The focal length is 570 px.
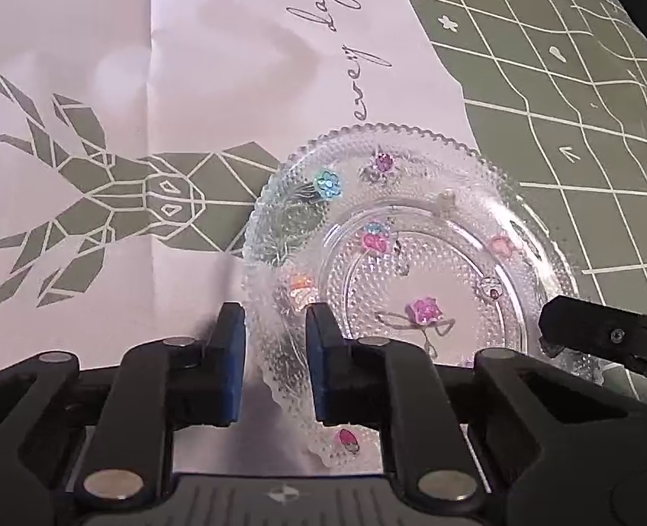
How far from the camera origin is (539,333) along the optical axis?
0.734 ft

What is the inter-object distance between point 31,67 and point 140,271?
9.3 centimetres

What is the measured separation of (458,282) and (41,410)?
0.17 m

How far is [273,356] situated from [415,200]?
94 millimetres

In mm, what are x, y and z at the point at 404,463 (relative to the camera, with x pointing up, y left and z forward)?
(-26, -11, 69)

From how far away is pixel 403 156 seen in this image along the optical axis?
0.764 ft

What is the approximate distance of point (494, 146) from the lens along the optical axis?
10.81 inches

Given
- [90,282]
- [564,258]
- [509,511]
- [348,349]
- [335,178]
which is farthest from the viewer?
[564,258]

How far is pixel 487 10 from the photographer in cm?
35.1

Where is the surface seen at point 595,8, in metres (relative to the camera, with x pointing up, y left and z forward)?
(0.222, -0.255, 0.441)

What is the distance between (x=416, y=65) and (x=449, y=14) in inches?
2.96

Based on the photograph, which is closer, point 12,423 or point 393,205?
point 12,423

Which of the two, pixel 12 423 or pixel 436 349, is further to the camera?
pixel 436 349

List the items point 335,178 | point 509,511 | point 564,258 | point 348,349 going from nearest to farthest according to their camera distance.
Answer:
point 509,511
point 348,349
point 335,178
point 564,258

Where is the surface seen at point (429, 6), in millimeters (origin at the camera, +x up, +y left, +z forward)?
(154, -67, 319)

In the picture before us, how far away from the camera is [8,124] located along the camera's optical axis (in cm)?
17.2

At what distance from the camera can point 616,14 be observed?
0.46m

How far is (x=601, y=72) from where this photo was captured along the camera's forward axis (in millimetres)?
374

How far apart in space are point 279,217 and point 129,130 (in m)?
0.06

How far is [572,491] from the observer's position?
2.38 inches

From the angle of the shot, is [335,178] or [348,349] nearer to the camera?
[348,349]

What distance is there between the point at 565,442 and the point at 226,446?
11.0 centimetres

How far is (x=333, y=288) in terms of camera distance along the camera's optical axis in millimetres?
196
